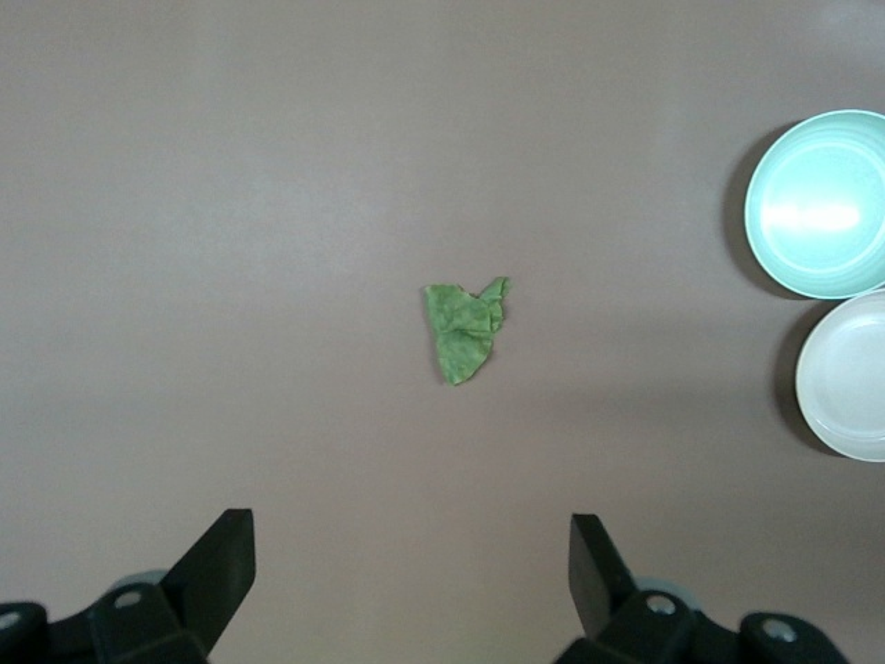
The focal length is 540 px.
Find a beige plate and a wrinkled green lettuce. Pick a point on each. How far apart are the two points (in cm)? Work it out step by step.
Beige plate: at (851, 381), depth ≈ 61.6 cm
Wrinkled green lettuce: at (466, 331), depth ≈ 62.0 cm
Gap in the image plane ≈ 45.0 cm
Depth gap = 62.0 − 61.6 = 0.4 cm
Straight-line distance = √(gap in the image plane² + depth gap²) = √(45.0² + 0.4²) = 45.0 cm
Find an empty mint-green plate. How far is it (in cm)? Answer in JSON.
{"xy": [823, 202], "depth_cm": 59.4}
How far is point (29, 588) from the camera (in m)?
0.69
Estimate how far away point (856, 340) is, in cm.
60.8
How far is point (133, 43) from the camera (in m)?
0.60
